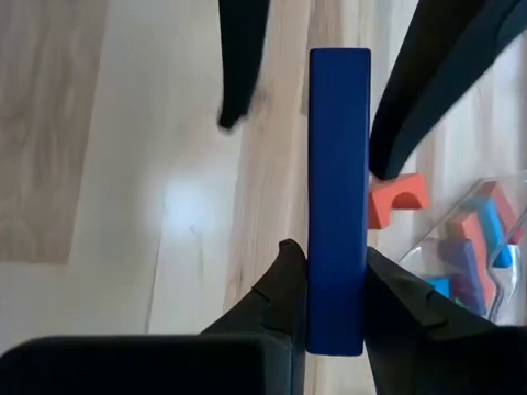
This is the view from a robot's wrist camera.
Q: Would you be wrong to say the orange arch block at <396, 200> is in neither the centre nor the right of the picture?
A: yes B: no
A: A
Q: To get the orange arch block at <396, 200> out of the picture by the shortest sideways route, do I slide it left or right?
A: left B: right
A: B
